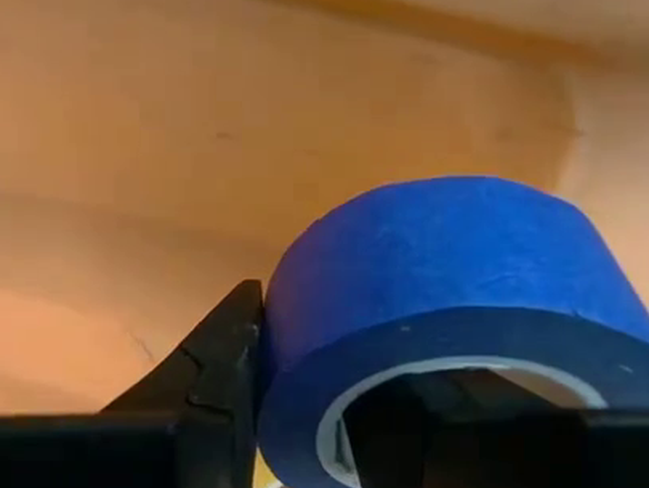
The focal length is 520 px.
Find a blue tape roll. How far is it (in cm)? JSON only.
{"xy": [454, 273], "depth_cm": 6.5}
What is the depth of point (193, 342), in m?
0.077
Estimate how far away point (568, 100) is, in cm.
12.1
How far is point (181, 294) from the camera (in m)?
0.142
